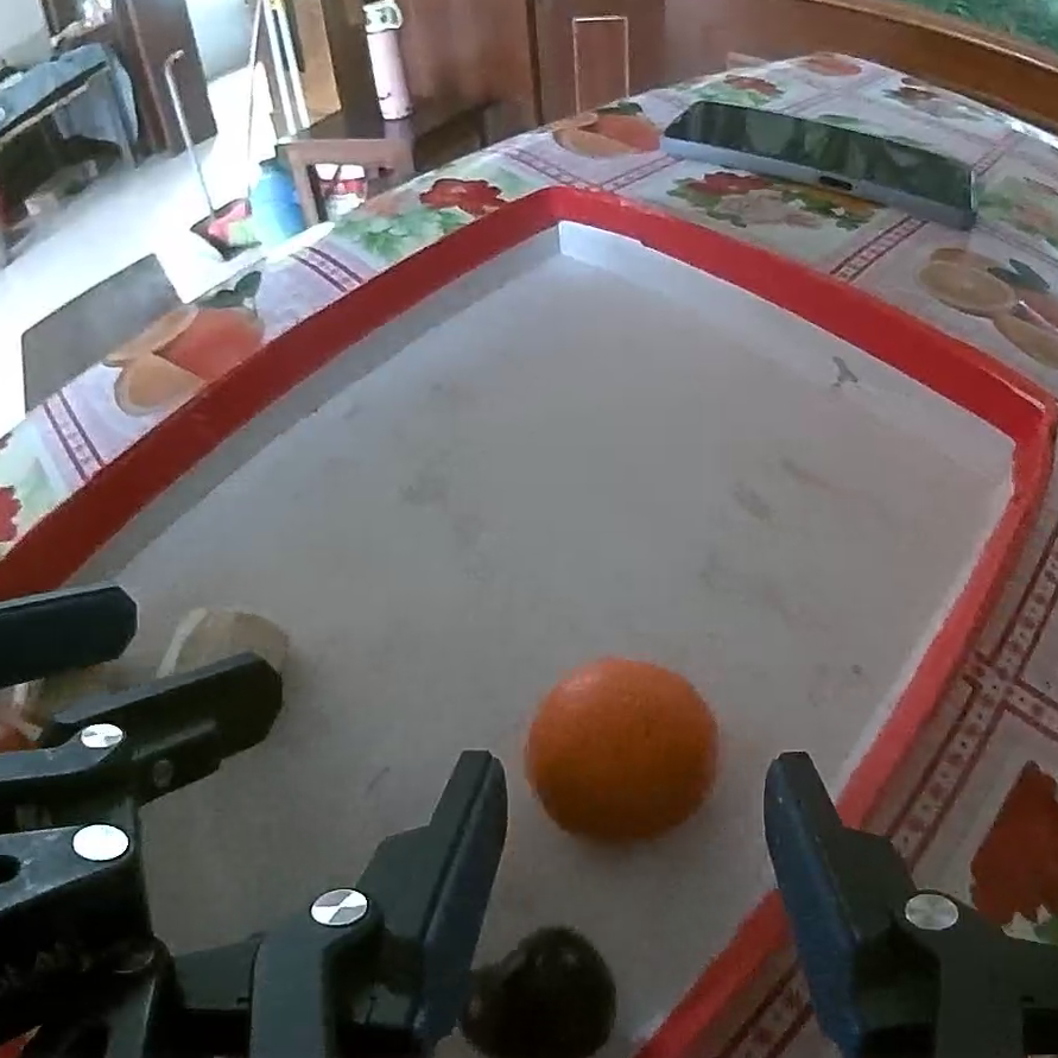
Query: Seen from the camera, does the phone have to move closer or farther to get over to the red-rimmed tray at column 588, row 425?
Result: Closer
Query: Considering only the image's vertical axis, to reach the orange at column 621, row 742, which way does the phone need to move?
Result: Down
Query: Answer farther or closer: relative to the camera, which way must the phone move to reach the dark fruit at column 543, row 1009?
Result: Closer
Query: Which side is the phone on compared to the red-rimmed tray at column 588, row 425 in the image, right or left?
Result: Right
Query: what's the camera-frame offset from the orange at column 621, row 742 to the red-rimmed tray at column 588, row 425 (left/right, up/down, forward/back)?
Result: Left: 0.4 inches, then up: 2.9 inches, then forward: 3.3 inches
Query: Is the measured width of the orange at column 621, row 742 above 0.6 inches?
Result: Yes
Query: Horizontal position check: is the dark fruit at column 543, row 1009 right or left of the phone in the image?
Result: Left
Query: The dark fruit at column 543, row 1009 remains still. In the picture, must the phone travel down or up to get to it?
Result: Down
